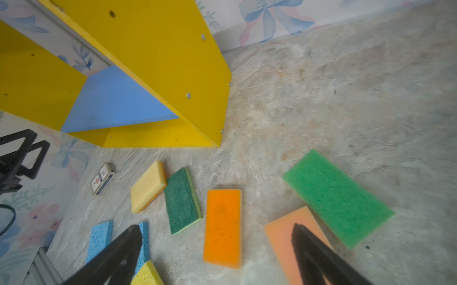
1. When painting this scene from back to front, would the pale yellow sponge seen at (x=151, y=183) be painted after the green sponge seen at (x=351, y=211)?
no
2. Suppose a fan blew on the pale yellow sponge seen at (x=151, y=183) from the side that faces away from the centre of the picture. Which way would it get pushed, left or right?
right
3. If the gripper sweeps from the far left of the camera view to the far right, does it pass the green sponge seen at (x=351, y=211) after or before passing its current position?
after
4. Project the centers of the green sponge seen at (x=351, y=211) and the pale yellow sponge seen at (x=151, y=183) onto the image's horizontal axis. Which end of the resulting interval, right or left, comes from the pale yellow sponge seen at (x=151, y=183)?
left
